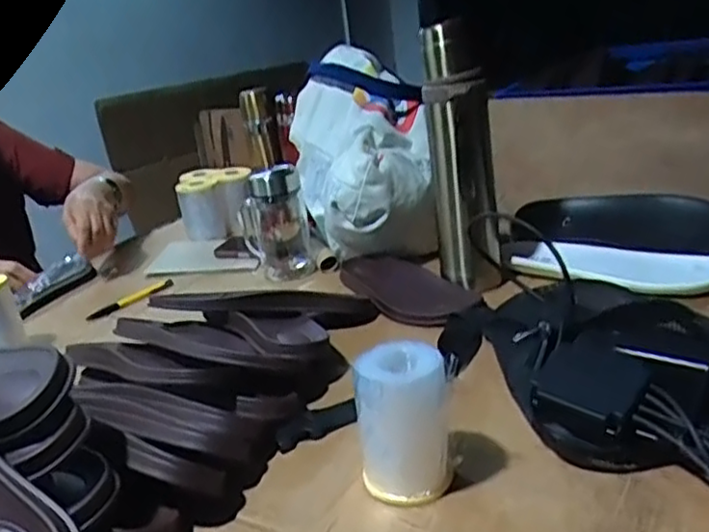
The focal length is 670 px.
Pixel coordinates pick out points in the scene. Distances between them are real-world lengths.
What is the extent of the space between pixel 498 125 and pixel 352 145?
0.247 meters

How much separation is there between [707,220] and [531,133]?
11.27 inches

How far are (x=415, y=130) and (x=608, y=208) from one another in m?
0.309

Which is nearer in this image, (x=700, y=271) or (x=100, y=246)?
(x=700, y=271)

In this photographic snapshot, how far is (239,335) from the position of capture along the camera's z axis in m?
0.742

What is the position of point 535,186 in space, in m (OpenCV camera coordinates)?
(0.306, -0.135, 1.140)

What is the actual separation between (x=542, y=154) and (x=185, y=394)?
68.6cm

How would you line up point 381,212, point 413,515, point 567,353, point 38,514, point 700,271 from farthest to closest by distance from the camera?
point 381,212, point 700,271, point 567,353, point 413,515, point 38,514

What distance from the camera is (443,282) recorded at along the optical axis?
84.9 centimetres

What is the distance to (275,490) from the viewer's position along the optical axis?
54.7 centimetres

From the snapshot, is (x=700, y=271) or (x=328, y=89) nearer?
(x=700, y=271)

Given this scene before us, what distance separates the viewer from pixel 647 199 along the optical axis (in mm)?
867

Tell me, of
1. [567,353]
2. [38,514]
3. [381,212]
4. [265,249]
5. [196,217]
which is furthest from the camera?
[196,217]

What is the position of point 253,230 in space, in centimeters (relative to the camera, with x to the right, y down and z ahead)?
(-15.2, -5.3, 101.8)

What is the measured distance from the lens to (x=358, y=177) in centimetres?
89.9

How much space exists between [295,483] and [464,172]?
0.440m

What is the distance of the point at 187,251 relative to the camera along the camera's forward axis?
3.797ft

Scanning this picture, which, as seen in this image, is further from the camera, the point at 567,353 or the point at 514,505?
the point at 567,353

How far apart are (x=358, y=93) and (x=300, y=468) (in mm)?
636

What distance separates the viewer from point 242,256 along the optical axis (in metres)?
1.087

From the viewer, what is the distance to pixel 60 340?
2.860 feet

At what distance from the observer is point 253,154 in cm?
124.7

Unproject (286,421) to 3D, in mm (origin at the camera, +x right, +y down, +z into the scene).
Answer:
(-61, 139, 601)
